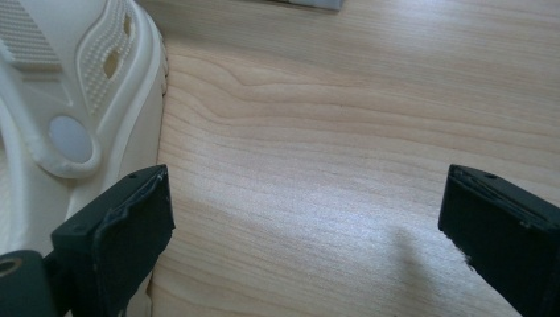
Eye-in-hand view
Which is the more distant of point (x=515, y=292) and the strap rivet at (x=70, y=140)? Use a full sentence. Between point (x=515, y=292) and the strap rivet at (x=70, y=140), the one lying at greater depth is the strap rivet at (x=70, y=140).
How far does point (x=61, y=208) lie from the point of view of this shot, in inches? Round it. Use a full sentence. In camera coordinates, point (x=61, y=208) has a depth of 3 inches.
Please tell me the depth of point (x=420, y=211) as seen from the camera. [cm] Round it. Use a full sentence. The estimated depth of point (x=420, y=211) from the camera is 12 centimeters.
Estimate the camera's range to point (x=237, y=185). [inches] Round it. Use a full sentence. In this image, the depth of point (x=237, y=185) is roughly 5 inches.
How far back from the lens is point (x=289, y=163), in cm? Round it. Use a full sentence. Measured from the camera, point (x=289, y=163) is 14 centimeters away.
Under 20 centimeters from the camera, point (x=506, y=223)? Yes
